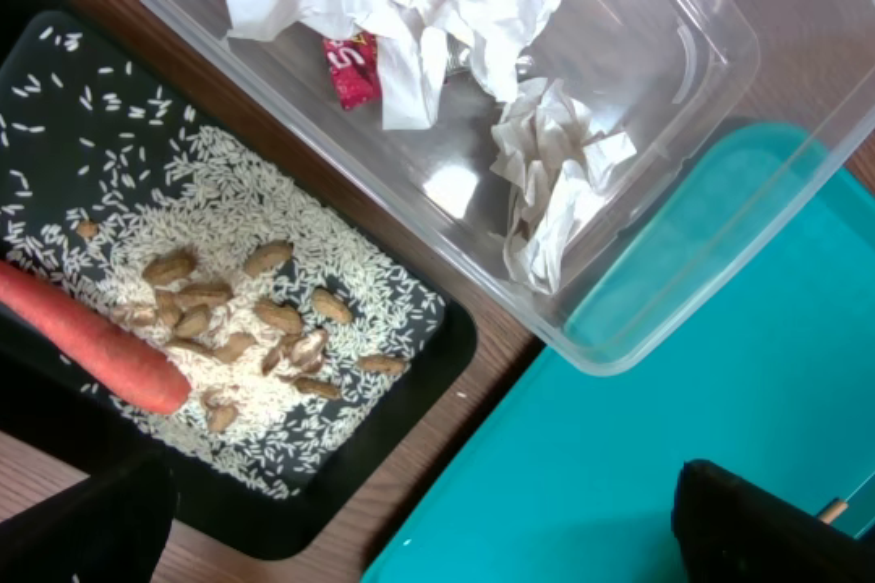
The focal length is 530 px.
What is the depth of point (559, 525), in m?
0.366
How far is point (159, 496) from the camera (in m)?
0.092
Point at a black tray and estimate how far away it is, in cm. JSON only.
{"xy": [5, 382], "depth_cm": 27.2}
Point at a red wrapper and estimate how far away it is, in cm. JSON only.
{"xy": [350, 54], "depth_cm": 22.5}
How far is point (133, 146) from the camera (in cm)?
25.8
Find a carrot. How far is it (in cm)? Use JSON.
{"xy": [117, 357], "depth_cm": 26.8}
